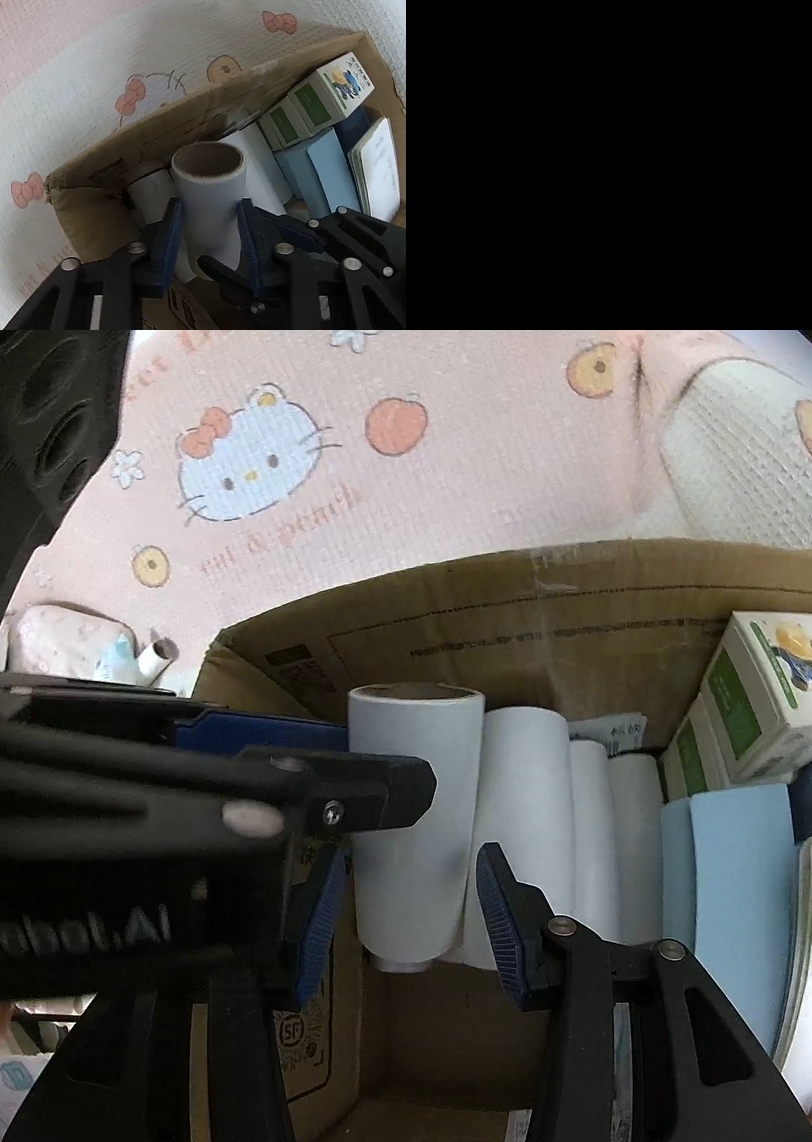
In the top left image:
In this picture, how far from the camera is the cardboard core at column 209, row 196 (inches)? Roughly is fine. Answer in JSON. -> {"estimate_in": 5}
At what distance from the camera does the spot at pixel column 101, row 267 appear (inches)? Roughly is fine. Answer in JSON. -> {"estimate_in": 3}
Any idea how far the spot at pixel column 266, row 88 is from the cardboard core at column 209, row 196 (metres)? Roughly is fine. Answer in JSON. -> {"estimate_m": 0.09}
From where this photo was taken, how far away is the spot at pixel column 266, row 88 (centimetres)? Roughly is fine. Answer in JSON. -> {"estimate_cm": 15}
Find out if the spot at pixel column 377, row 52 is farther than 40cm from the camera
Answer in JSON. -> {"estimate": false}
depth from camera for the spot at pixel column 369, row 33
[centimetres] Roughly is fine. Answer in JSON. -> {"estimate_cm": 17}
